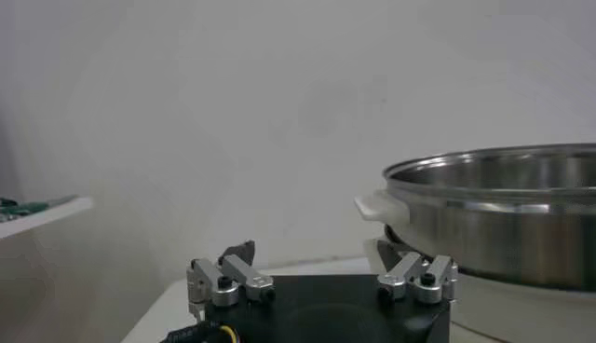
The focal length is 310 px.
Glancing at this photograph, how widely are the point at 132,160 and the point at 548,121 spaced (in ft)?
2.849

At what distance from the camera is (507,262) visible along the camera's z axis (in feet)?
0.759

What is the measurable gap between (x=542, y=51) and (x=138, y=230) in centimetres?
91.3

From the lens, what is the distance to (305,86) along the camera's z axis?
0.619 meters

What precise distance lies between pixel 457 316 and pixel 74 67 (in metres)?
0.780

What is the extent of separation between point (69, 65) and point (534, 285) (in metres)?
0.817

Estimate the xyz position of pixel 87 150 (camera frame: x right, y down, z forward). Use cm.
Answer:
(-45.2, -5.0, 64.0)

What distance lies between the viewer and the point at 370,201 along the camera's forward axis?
1.119 feet

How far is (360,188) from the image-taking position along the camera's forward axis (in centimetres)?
64.4

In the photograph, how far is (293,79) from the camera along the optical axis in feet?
2.026

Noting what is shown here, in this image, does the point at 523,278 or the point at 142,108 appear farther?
the point at 142,108

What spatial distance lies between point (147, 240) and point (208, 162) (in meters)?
0.220

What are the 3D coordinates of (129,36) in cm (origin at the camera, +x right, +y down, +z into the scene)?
(-34.5, -27.7, 61.2)

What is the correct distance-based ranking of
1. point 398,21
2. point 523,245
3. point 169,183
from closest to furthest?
point 523,245 → point 398,21 → point 169,183

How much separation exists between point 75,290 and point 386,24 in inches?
34.47

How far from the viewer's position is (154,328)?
1.600ft

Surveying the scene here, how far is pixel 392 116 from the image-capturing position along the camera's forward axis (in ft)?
2.048

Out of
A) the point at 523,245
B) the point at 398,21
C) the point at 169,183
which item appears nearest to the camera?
the point at 523,245

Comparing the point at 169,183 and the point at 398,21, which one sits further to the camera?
the point at 169,183

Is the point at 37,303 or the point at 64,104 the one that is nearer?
the point at 64,104

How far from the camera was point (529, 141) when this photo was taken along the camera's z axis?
628mm

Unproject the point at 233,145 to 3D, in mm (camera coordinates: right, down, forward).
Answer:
(-140, -59, 636)

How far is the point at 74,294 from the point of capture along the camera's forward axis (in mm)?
677
